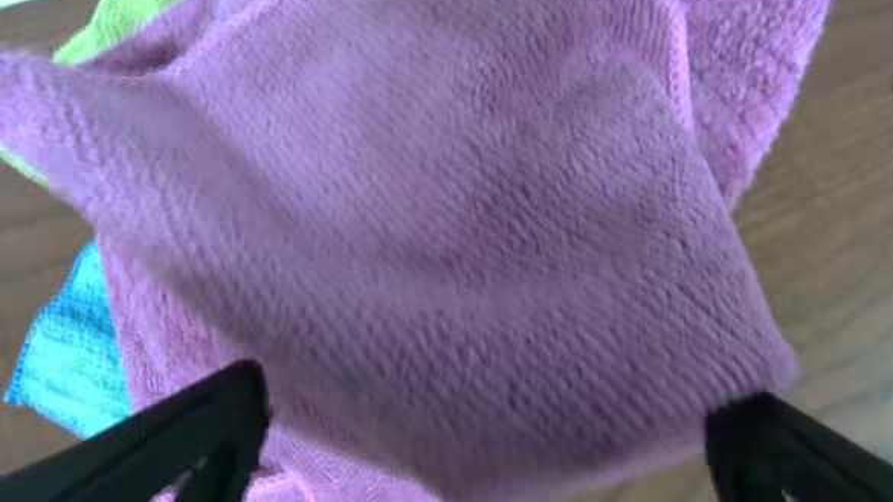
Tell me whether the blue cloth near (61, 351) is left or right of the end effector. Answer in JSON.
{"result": "left"}
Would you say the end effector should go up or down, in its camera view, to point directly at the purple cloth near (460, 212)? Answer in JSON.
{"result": "up"}
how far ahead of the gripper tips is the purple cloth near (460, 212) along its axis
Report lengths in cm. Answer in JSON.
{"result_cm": 2.0}
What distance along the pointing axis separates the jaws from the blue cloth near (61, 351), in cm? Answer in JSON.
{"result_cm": 7.0}
